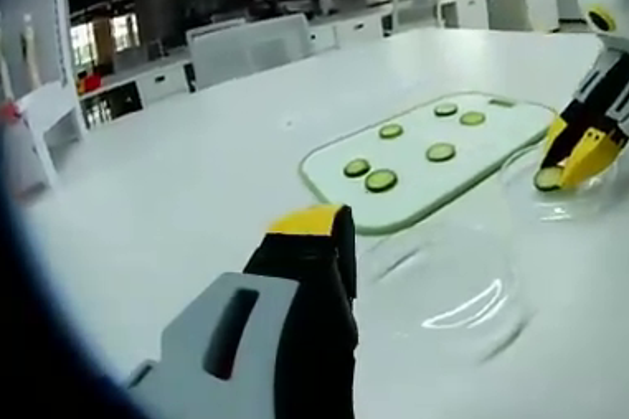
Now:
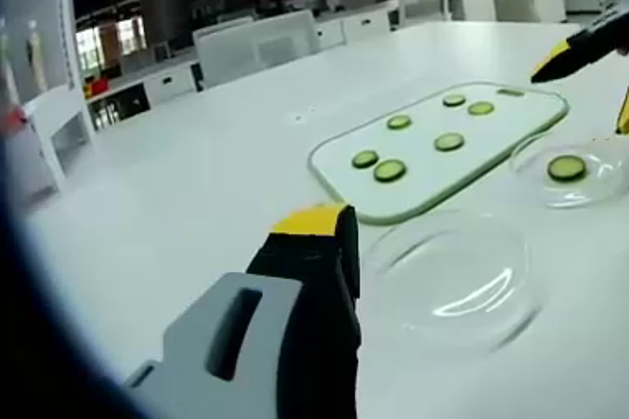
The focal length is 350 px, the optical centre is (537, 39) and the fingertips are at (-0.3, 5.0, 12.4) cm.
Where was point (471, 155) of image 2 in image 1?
[462, 166]
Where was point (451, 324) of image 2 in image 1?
[442, 334]
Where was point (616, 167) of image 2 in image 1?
[605, 181]
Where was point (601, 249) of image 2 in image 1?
[591, 263]
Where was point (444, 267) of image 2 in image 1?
[434, 278]
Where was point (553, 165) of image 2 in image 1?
[540, 177]
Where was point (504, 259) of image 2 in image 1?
[494, 271]
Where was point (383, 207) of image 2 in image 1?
[375, 216]
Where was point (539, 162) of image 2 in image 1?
[528, 175]
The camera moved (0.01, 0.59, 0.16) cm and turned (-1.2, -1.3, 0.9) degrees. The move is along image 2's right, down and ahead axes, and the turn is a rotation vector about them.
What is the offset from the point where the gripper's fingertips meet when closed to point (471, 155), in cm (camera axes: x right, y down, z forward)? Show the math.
Match in image 1: (462, 166)
Lens distortion: small
Corrected for the turn = (462, 166) rotated by (1.2, 1.3, -0.9) degrees = (473, 158)
Shift in y = 158 - 155 = 3 px, too small to triangulate
Depth: about 32.1 cm
Right of the camera: about -6.4 cm
Down from the camera: about 11.2 cm
From the fingertips = (right, down, depth) - fingertips = (-6.4, 11.2, 32.1) - (-0.3, 5.0, 12.4) = (-6.1, 6.2, 19.7) cm
Is that point where the fingertips would close? no
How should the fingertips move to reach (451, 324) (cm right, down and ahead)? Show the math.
Match in image 1: (442, 334)
Lens distortion: too large to triangulate
Depth: about 14.2 cm
Right of the camera: about -4.8 cm
Down from the camera: about 15.8 cm
From the fingertips = (right, down, depth) - fingertips = (-4.8, 15.8, 14.2) - (-0.3, 5.0, 12.4) = (-4.5, 10.8, 1.8) cm
Is that point where the fingertips would close? no
